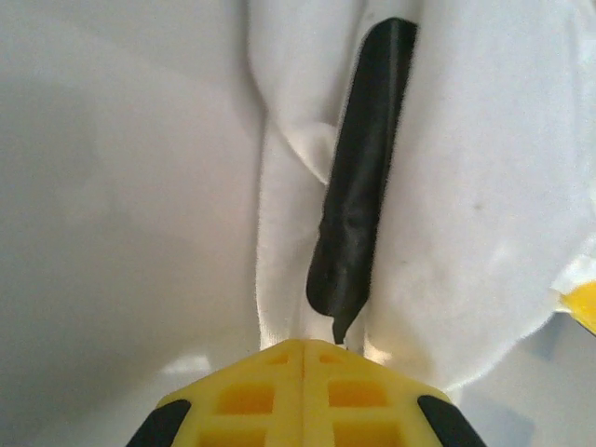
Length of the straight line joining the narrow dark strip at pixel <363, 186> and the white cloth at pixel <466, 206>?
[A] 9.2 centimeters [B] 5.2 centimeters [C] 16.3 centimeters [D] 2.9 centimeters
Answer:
D
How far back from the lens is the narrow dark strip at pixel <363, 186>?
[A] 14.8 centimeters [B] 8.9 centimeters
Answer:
B
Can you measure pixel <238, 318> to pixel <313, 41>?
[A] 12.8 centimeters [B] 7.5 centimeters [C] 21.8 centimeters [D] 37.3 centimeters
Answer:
B
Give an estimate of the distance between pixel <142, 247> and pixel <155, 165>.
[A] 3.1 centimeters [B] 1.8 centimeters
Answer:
B
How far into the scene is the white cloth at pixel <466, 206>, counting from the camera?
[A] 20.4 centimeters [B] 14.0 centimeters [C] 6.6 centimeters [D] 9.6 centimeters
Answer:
D
